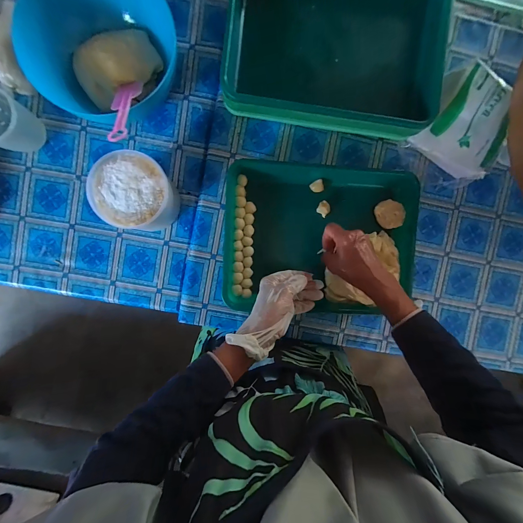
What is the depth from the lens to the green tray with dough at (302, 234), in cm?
49.9
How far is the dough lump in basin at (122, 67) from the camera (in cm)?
47.1
